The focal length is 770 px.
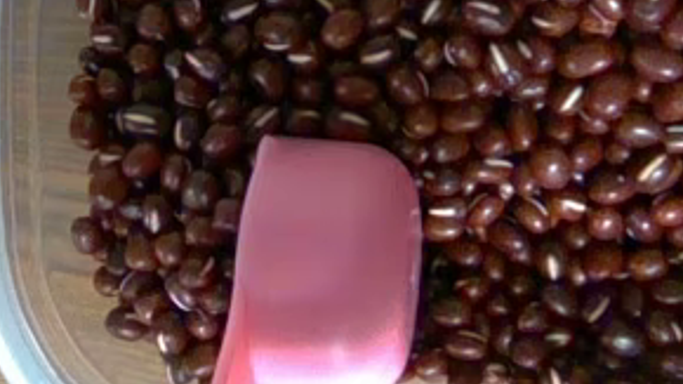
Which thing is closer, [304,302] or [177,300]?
[304,302]

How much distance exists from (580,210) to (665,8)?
0.035 m

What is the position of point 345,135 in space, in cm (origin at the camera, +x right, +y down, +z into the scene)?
(0.0, -0.9, 12.8)

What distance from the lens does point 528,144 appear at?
5.13 inches

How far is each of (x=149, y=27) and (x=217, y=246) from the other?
0.130ft

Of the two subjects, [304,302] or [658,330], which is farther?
[658,330]

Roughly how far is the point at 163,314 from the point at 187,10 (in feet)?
0.180

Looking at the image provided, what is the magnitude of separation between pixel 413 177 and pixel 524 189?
0.018m

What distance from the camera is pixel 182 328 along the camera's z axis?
13.9 cm

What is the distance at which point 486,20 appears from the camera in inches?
4.90

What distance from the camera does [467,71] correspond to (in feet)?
0.416

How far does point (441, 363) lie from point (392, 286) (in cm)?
3.0

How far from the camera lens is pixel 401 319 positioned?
11.9 centimetres

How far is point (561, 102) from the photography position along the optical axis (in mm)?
128

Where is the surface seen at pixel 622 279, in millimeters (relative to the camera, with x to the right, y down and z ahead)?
(48, 15, 141)

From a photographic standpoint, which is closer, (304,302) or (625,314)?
(304,302)

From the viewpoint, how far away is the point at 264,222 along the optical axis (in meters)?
0.115

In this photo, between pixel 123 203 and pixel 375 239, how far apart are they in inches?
1.85

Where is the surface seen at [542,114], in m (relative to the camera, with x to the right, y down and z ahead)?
(0.032, -0.013, 0.131)

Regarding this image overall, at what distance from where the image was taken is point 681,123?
128 millimetres

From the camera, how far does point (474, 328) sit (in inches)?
5.55
